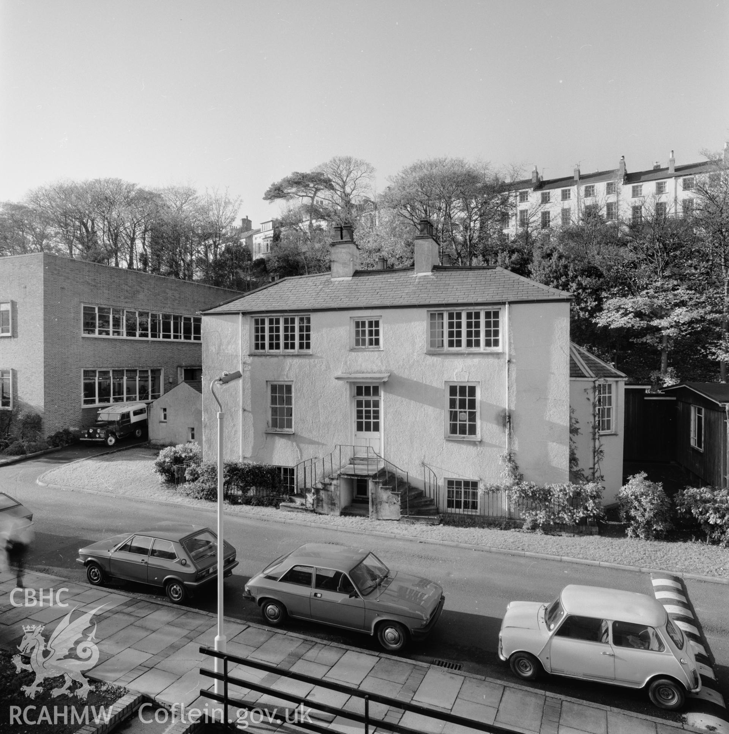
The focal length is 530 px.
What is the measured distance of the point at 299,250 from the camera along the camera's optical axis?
49562 mm

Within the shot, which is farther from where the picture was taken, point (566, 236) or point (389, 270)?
point (566, 236)

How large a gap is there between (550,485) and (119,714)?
1381cm

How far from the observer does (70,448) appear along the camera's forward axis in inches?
1128

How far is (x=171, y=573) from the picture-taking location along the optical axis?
1155 cm

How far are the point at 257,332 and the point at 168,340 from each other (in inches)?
706

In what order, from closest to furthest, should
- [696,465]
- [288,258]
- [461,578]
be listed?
[461,578] → [696,465] → [288,258]

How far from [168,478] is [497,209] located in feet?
106

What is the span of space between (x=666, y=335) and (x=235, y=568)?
1088 inches

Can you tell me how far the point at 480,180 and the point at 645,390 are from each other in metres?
22.0

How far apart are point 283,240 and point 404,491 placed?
38458mm

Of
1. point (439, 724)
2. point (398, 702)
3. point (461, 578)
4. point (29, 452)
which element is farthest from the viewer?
point (29, 452)

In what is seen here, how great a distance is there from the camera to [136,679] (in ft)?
27.7

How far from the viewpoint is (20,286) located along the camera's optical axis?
2912 cm

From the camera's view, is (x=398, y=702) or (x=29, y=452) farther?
(x=29, y=452)

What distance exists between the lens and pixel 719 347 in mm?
27562

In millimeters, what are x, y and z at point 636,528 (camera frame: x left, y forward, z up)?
(-8374, 16172, -4955)

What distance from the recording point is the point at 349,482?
19625mm

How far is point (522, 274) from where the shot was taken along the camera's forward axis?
136 ft

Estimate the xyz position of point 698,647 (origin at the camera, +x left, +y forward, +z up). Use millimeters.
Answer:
(-6031, 9500, -5081)

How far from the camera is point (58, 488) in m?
21.1

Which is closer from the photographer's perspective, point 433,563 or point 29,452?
point 433,563

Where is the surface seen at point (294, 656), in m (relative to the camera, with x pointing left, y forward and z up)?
(1.23, 9.29, -5.12)
